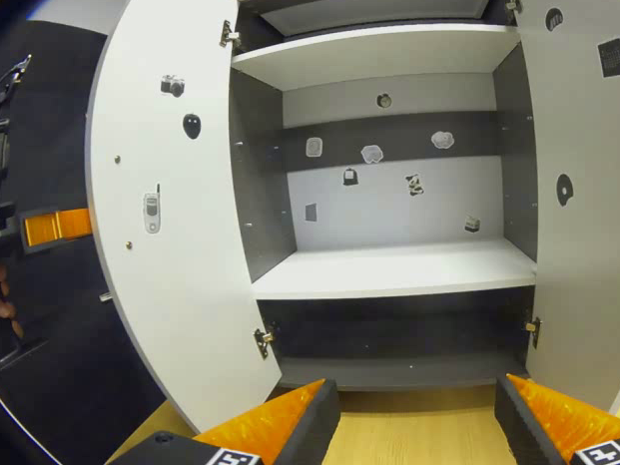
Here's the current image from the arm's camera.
depth of the white shelf at (x=394, y=269)
Answer: 55.6 cm.
How far are the white double-door shoe cabinet at (x=384, y=53) and the surface at (x=542, y=47) from each other?
Answer: 31.2 cm.
distance from camera to the white double-door shoe cabinet at (x=384, y=53)?
Answer: 51.1 cm.
how far the surface at (x=445, y=285) from the white shelf at (x=394, y=269)
Answer: 12.3 cm.
Could you estimate how far the surface at (x=430, y=104) is from the camera?
Answer: 63.6 cm.
what is distance of the surface at (x=300, y=48) to the camera
Answer: 47.8 cm.
Which object, the surface at (x=445, y=285) or the surface at (x=542, y=47), has more distance to the camera?
Answer: The surface at (x=445, y=285).
